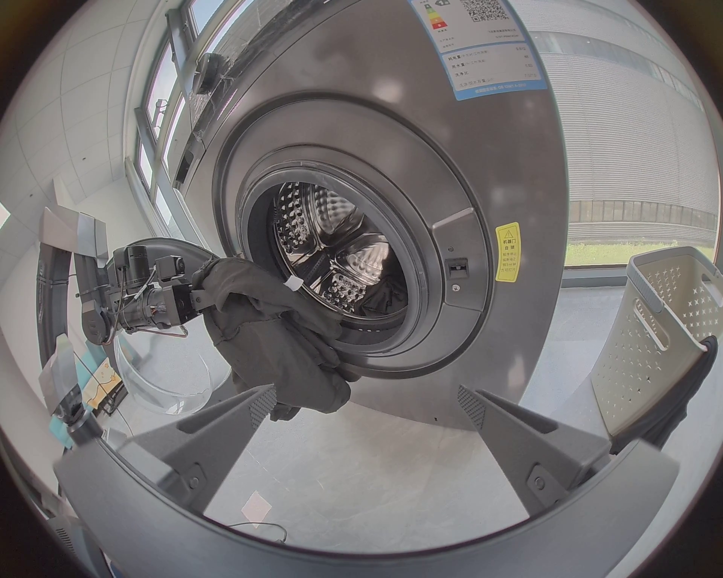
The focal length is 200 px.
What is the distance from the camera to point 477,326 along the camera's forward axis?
190 mm

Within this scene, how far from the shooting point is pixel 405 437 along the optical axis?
1.367 ft

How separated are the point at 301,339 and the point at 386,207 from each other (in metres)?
0.224

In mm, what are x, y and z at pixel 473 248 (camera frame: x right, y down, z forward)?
(93, -33, 150)

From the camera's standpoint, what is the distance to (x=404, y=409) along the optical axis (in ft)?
1.343

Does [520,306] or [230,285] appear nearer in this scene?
[520,306]

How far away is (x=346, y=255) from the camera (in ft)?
2.017

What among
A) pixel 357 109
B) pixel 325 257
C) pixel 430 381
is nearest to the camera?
pixel 357 109

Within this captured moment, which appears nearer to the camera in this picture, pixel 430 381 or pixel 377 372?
pixel 430 381

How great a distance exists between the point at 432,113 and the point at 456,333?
0.215 metres

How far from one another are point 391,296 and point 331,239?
0.870 ft

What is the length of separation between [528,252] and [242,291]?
27.6cm

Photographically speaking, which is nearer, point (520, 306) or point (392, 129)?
point (392, 129)

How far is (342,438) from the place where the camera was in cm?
46.9

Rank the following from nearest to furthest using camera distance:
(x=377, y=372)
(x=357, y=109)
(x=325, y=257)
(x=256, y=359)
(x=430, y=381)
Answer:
(x=357, y=109), (x=256, y=359), (x=430, y=381), (x=377, y=372), (x=325, y=257)

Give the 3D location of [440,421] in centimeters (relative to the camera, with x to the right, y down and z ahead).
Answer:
(18.0, 30.6, 37.8)

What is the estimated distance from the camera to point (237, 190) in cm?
24.1

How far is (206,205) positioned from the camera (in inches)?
11.14

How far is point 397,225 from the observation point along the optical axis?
0.171 metres

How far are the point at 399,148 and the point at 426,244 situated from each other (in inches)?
3.37

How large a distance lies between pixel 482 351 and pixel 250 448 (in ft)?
2.566

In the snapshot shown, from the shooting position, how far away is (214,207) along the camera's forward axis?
10.83 inches

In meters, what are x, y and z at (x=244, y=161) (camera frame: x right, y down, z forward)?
(-0.153, -0.165, 0.203)
